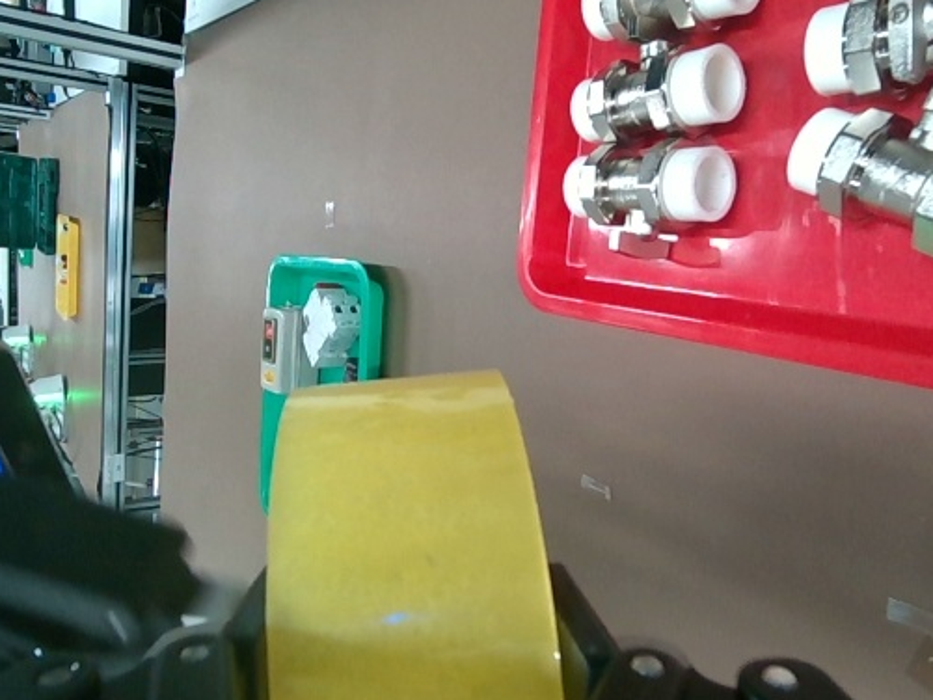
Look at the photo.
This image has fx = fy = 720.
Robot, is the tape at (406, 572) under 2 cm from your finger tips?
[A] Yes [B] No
B
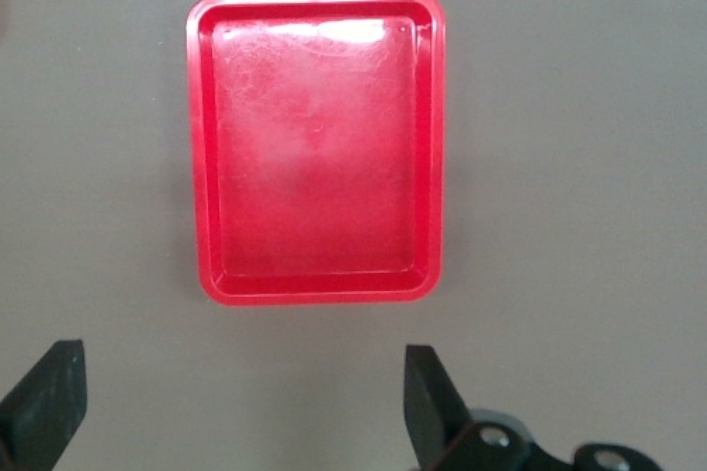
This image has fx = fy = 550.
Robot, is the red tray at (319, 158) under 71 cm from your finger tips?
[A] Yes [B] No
A
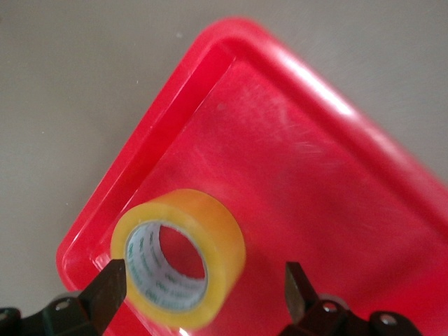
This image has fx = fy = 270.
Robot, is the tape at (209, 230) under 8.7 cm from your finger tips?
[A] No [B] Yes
B
